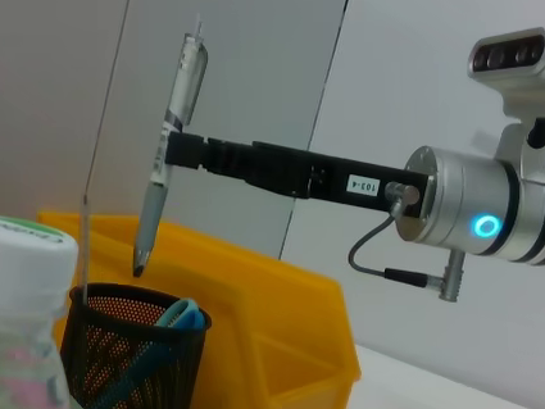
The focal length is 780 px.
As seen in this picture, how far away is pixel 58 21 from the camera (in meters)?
0.529

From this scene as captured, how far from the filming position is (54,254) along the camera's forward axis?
7.50 inches

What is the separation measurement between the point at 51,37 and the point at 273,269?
0.240 meters

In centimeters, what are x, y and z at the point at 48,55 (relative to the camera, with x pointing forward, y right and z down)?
(52.8, -15.4, -10.2)

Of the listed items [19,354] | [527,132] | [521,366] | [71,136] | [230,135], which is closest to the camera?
[19,354]

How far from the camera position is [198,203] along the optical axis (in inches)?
29.90

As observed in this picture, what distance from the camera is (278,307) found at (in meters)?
0.608

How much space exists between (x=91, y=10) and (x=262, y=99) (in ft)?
0.959

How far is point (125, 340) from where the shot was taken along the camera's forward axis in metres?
0.411

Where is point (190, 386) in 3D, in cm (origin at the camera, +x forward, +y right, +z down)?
(44.2, -4.7, 10.4)

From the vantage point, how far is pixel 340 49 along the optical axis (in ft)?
3.121

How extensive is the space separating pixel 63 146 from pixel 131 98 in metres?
0.082

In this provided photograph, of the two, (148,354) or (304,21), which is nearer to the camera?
(148,354)

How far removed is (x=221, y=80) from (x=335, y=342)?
0.933 feet

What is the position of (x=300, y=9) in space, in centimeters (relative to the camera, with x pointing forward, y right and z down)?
(84.4, 3.0, -20.9)

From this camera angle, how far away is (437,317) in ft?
2.975

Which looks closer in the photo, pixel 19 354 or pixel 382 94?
pixel 19 354

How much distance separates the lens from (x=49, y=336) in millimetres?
203

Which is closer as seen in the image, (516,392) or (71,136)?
(71,136)

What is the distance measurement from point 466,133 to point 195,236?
0.386 m

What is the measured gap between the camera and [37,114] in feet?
1.750

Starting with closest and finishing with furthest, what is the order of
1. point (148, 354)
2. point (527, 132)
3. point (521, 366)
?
point (148, 354)
point (527, 132)
point (521, 366)

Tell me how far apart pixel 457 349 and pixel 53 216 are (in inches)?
20.57
